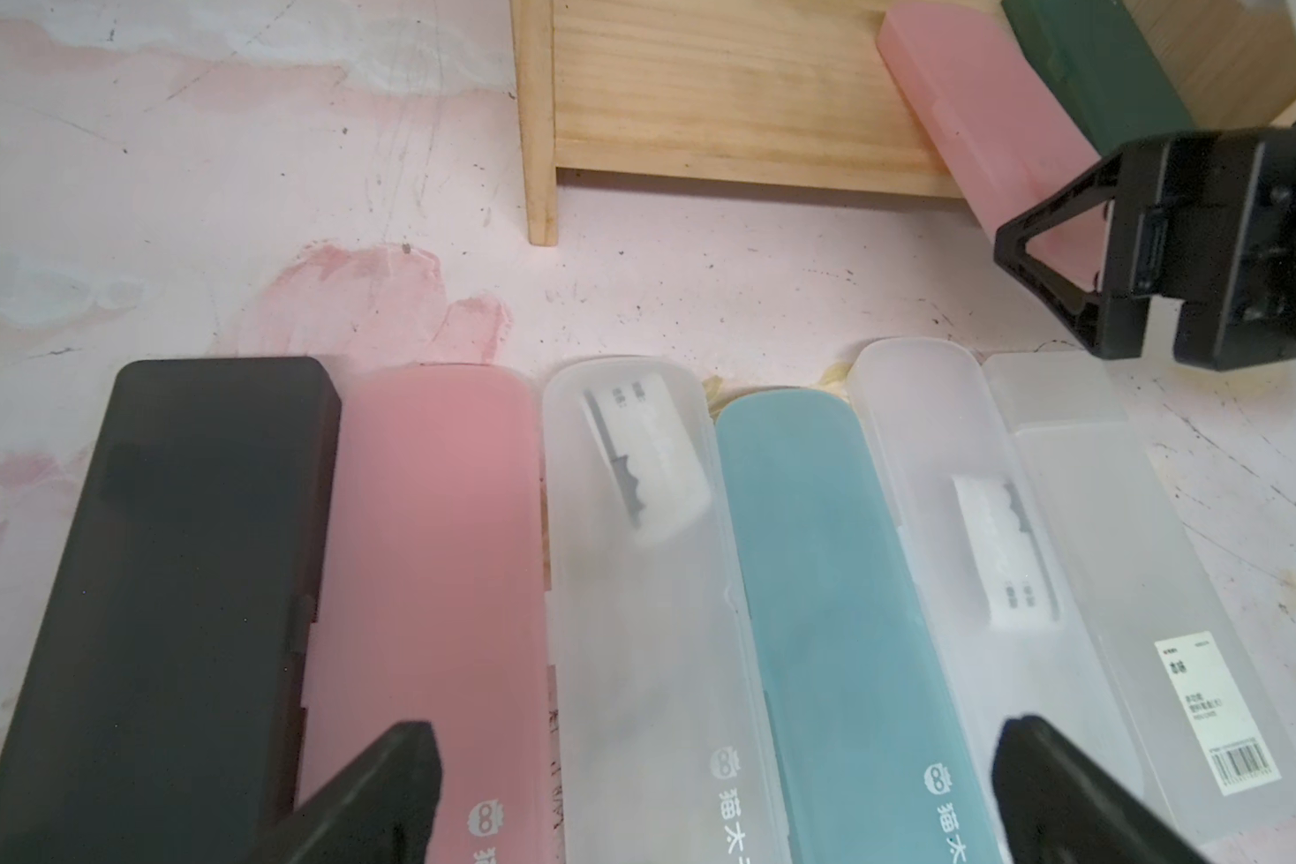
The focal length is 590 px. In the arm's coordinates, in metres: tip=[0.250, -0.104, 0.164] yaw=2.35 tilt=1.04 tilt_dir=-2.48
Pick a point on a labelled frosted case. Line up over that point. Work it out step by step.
Labelled frosted case: at (678, 862)
Going straight down, the gripper lands at: (643, 785)
Offset right in the image ~ 0.013 m
Offset up in the image ~ -0.021 m
Image right, in the arm's axes = (cos(yaw), sin(yaw)) = (cos(2.35), sin(2.35)) = (-0.703, 0.711)
Image up, in the arm's axes = (-sin(yaw), cos(yaw)) = (-0.711, -0.703)
Move = offset right * image right + offset up * image up = 0.013 * (-0.703, 0.711) + (-0.021) * (-0.711, -0.703) = (0.006, 0.024) m
Target = tip + move = (0.250, -0.104) + (0.006, 0.024) = (0.256, -0.080) m
Length of the move = sqrt(0.006**2 + 0.024**2) = 0.025 m
Lined up to begin with (within 0.02 m)? 0.025 >= 0.02, so no
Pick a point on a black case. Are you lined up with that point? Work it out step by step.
Black case: at (148, 763)
Going straight down, the gripper lands at: (643, 785)
Offset right in the image ~ -0.148 m
Offset up in the image ~ 0.004 m
Image right, in the arm's axes = (cos(yaw), sin(yaw)) = (cos(2.35), sin(2.35)) = (-0.703, 0.711)
Image up, in the arm's axes = (-sin(yaw), cos(yaw)) = (-0.711, -0.703)
Move = offset right * image right + offset up * image up = -0.148 * (-0.703, 0.711) + 0.004 * (-0.711, -0.703) = (0.101, -0.108) m
Target = tip + move = (0.250, -0.104) + (0.101, -0.108) = (0.351, -0.212) m
Length of the move = sqrt(0.101**2 + (-0.108)**2) = 0.148 m
Lined up (within 0.02 m)? 0.148 >= 0.02, so no
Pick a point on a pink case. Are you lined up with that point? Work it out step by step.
Pink case: at (431, 619)
Going straight down, the gripper lands at: (643, 785)
Offset right in the image ~ -0.079 m
Offset up in the image ~ 0.047 m
Image right, in the arm's axes = (cos(yaw), sin(yaw)) = (cos(2.35), sin(2.35)) = (-0.703, 0.711)
Image up, in the arm's axes = (-sin(yaw), cos(yaw)) = (-0.711, -0.703)
Move = offset right * image right + offset up * image up = -0.079 * (-0.703, 0.711) + 0.047 * (-0.711, -0.703) = (0.022, -0.089) m
Target = tip + move = (0.250, -0.104) + (0.022, -0.089) = (0.272, -0.193) m
Length of the move = sqrt(0.022**2 + (-0.089)**2) = 0.092 m
Lined up (within 0.02 m)? 0.092 >= 0.02, so no
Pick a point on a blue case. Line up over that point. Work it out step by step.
Blue case: at (890, 822)
Going straight down, the gripper lands at: (643, 785)
Offset right in the image ~ 0.091 m
Offset up in the image ~ -0.011 m
Image right, in the arm's axes = (cos(yaw), sin(yaw)) = (cos(2.35), sin(2.35)) = (-0.703, 0.711)
Image up, in the arm's axes = (-sin(yaw), cos(yaw)) = (-0.711, -0.703)
Move = offset right * image right + offset up * image up = 0.091 * (-0.703, 0.711) + (-0.011) * (-0.711, -0.703) = (-0.056, 0.072) m
Target = tip + move = (0.250, -0.104) + (-0.056, 0.072) = (0.194, -0.032) m
Length of the move = sqrt((-0.056)**2 + 0.072**2) = 0.091 m
Lined up to begin with (within 0.02 m)? 0.091 >= 0.02, so no
